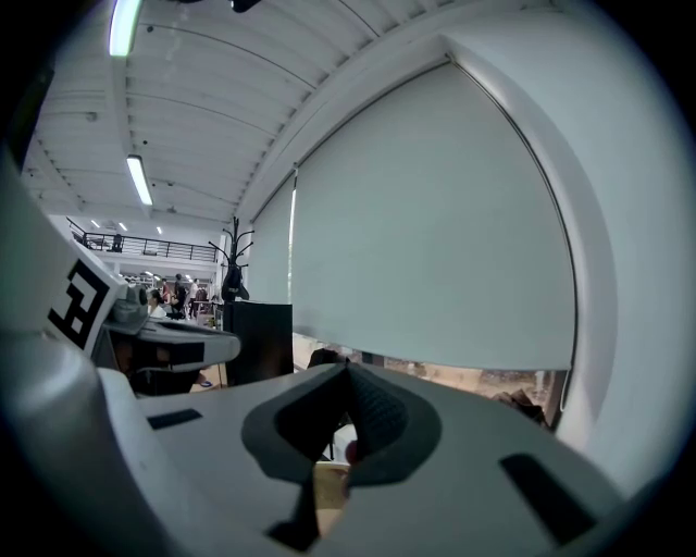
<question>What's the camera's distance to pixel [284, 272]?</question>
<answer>1.510 meters</answer>
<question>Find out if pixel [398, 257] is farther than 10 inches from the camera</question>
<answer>yes</answer>
